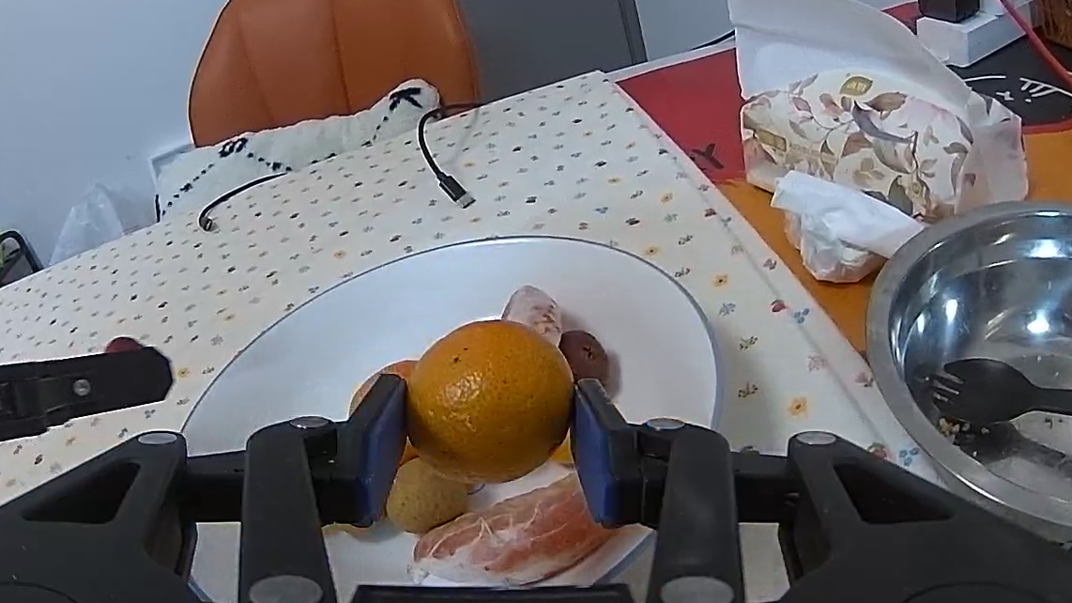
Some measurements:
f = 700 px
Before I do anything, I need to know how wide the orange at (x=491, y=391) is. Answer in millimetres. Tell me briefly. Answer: Roughly 30mm.
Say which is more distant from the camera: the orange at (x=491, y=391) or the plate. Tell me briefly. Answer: Looks like the plate.
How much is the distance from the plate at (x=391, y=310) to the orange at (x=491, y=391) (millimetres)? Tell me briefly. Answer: Straight line: 207mm.
